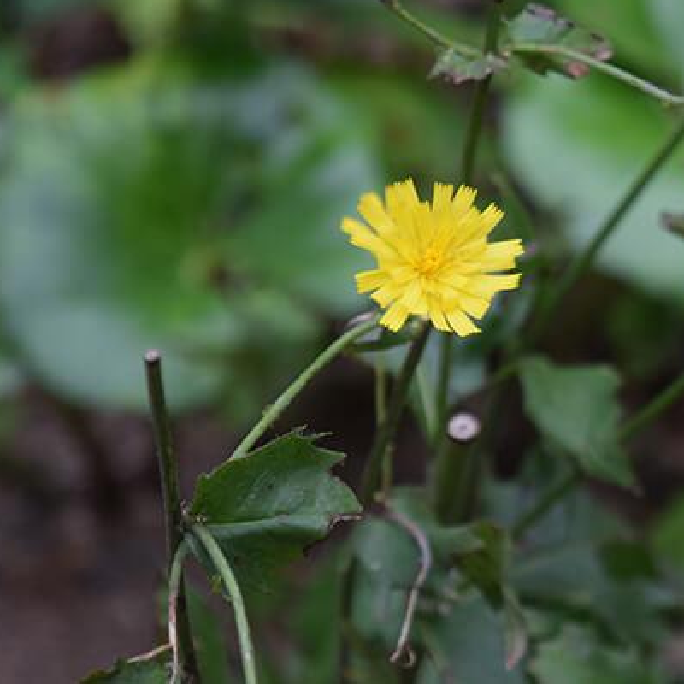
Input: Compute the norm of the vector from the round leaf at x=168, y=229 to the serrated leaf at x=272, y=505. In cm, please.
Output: 32.6 cm
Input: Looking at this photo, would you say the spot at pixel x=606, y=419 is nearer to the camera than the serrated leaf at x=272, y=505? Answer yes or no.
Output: No
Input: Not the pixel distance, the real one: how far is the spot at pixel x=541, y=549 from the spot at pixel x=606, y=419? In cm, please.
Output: 6.7 cm
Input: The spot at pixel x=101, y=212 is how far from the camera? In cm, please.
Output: 60.1 cm
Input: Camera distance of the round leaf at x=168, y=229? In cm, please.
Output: 61.3 cm
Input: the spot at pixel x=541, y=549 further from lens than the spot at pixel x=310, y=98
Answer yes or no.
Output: No
